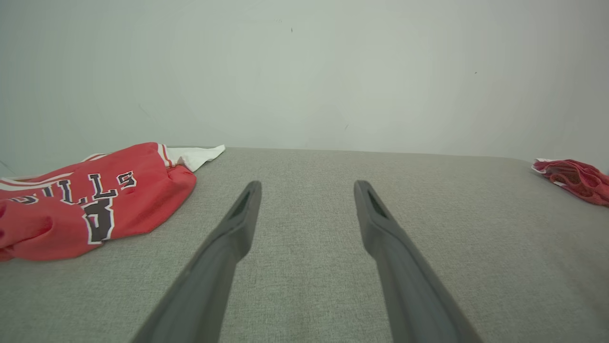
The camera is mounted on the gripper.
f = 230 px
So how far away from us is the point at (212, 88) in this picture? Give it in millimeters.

594

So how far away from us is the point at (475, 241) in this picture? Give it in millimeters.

257

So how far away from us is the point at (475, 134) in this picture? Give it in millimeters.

726

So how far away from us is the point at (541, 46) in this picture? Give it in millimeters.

621

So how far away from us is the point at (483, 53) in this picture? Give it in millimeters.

619

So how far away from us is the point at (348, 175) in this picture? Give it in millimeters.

362

